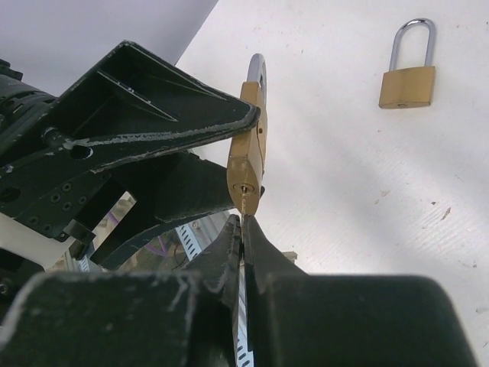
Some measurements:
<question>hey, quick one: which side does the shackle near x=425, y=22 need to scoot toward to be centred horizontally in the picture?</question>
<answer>left</answer>
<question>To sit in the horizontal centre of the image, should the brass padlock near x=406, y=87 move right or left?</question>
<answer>left</answer>
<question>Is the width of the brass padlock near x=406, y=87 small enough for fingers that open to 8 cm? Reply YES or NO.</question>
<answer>YES</answer>
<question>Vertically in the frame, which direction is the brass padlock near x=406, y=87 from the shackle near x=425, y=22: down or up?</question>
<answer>down</answer>
